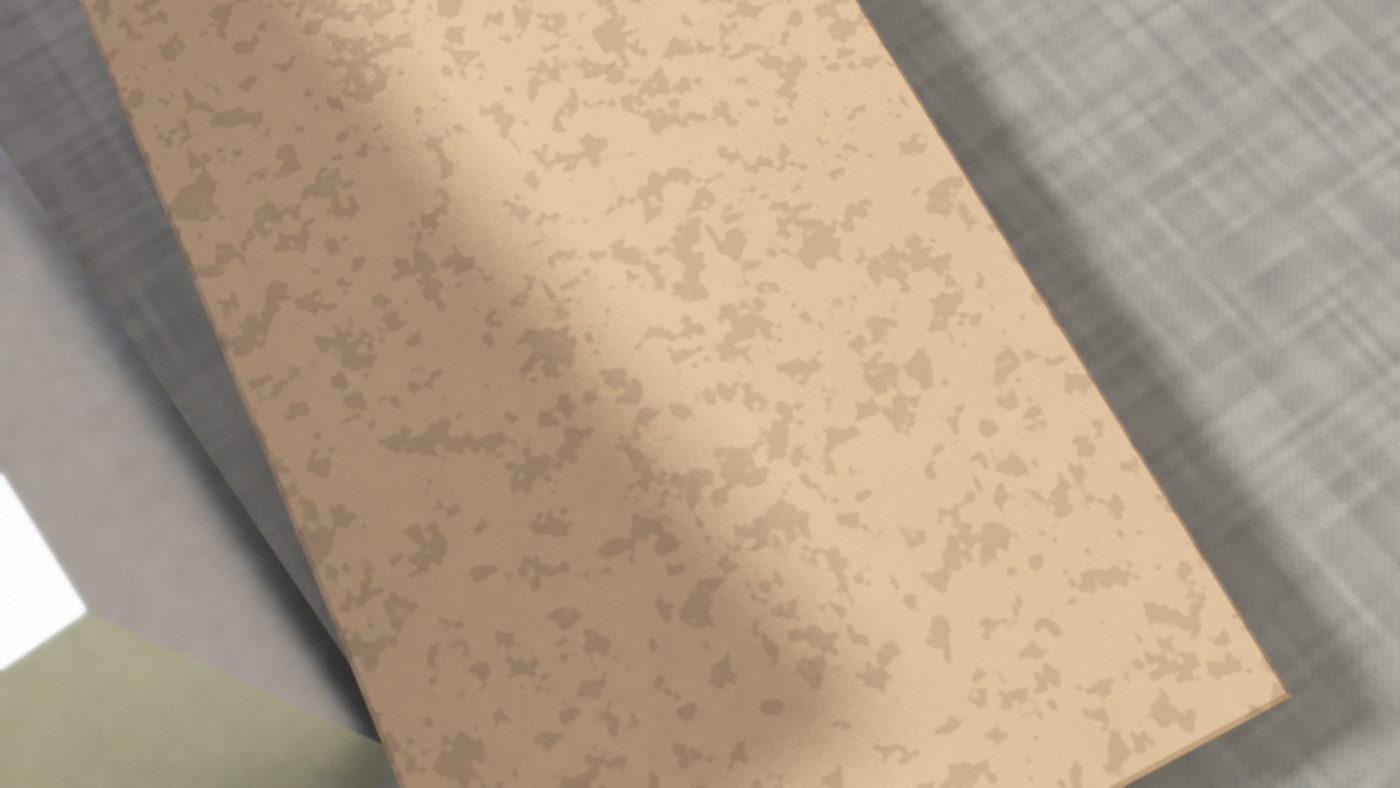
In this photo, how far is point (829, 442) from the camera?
0.640 ft

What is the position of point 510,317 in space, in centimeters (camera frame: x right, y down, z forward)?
(-2.7, -1.1, 20.2)

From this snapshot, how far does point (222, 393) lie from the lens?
0.776 feet

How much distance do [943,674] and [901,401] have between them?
38 mm

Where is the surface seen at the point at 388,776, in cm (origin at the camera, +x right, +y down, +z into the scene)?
(-4.7, 5.8, 21.6)

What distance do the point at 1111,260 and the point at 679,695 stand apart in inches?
4.43

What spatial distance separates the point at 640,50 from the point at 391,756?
108 millimetres

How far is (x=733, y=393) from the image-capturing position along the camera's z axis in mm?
198

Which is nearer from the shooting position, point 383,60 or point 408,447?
point 408,447

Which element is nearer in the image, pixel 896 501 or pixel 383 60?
pixel 896 501

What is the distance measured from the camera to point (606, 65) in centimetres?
21.5

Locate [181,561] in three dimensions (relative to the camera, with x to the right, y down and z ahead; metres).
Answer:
(-0.055, 0.018, 0.150)

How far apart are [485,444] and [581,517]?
0.017 meters

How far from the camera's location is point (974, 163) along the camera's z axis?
25.0 cm

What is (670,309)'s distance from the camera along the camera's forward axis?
0.202 m

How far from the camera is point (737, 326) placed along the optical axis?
201 mm

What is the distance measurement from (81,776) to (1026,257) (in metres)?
0.170

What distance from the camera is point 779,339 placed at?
0.200m

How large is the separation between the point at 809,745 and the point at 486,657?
1.70 inches

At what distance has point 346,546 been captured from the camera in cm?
19.1
